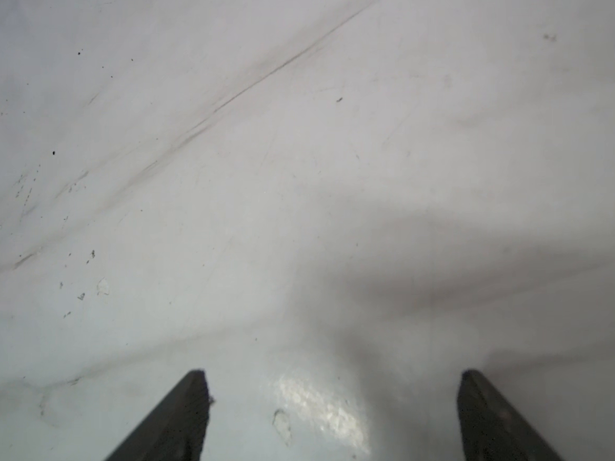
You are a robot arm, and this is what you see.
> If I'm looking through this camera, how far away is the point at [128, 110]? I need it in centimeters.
22.2
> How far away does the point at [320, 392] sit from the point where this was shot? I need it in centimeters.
12.7
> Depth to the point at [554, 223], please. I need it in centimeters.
9.0
